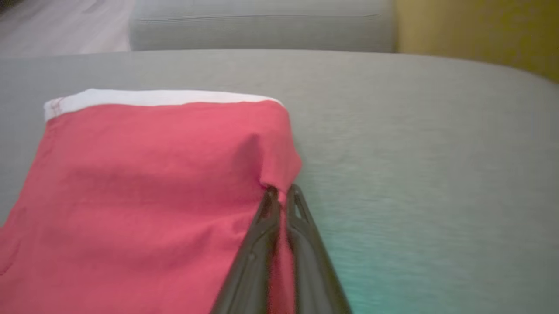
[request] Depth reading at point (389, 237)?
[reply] about 5.6in
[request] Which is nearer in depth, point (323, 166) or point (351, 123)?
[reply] point (323, 166)
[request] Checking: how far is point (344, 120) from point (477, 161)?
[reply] about 4.6in
